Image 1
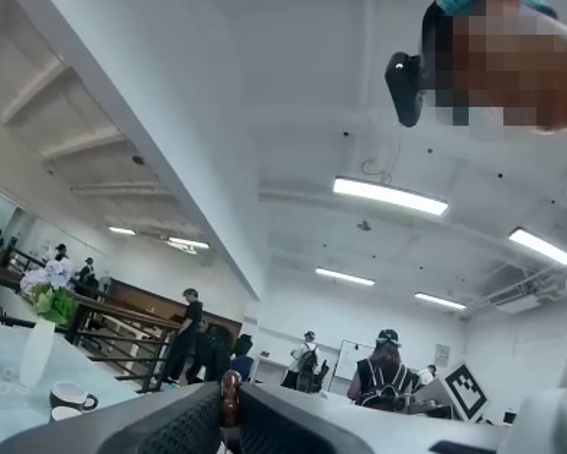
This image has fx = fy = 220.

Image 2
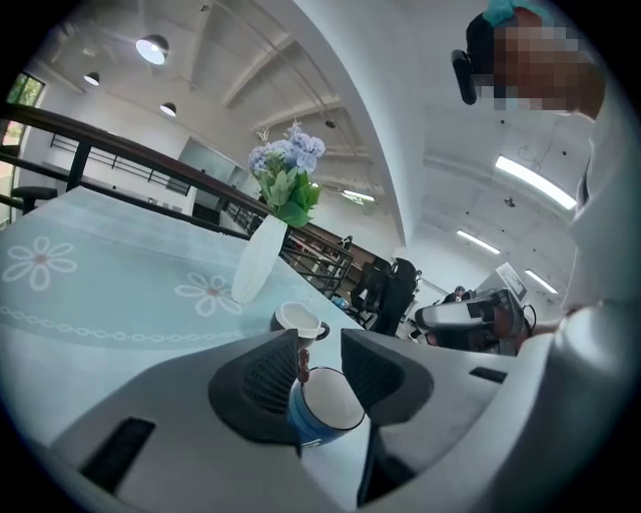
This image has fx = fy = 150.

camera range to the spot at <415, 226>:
4.23 metres.
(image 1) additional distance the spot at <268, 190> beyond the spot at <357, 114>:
1.18 metres.
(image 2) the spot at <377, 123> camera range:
1.18 metres.
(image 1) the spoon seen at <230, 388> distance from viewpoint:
0.09 metres.
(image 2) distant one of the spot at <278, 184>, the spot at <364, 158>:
The spot at <364, 158>.
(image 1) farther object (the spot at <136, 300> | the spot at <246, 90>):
The spot at <136, 300>.
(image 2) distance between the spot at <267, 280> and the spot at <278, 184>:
0.38 metres.
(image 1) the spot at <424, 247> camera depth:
4.11 metres.
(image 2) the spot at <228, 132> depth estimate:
3.52 metres.
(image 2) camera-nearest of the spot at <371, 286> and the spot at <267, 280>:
The spot at <267, 280>.
